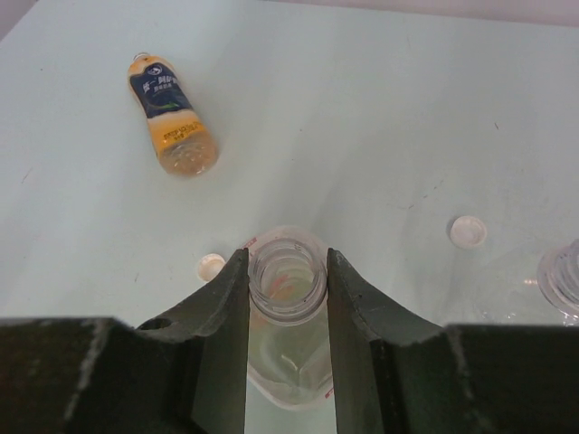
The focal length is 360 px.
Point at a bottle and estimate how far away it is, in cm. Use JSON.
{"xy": [184, 145], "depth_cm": 38.3}
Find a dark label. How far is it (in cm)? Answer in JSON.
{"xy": [156, 86], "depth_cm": 42.9}
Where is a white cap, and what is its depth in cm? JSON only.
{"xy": [467, 231], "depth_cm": 34.8}
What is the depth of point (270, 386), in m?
0.156
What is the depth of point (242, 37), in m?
0.524
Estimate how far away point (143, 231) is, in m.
0.406
